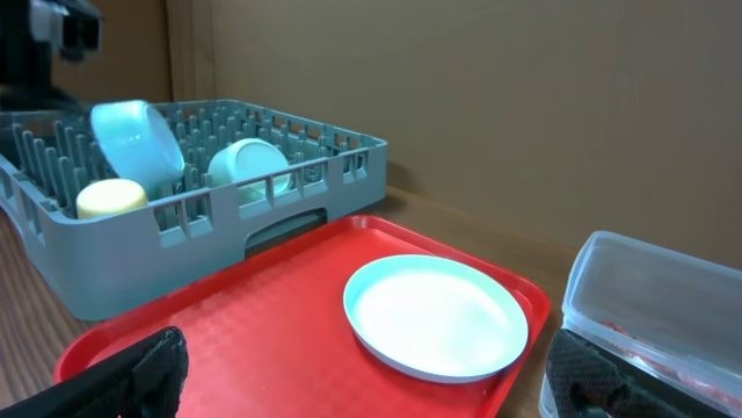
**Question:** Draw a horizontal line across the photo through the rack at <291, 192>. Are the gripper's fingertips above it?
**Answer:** No.

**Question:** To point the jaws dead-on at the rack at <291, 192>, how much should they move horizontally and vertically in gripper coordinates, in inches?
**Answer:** 4.1 in left, 4.7 in down.

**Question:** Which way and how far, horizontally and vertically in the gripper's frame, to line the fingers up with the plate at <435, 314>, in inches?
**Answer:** 2.8 in right, 7.7 in down.

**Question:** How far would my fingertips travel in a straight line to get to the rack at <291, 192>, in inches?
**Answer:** 16.9 in.

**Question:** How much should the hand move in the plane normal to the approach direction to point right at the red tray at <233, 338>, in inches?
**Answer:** 4.9 in left, 7.1 in down.

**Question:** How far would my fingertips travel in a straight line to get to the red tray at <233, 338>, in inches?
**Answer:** 11.4 in.

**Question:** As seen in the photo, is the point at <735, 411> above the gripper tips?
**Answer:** No.

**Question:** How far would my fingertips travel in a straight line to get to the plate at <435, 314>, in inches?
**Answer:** 12.6 in.

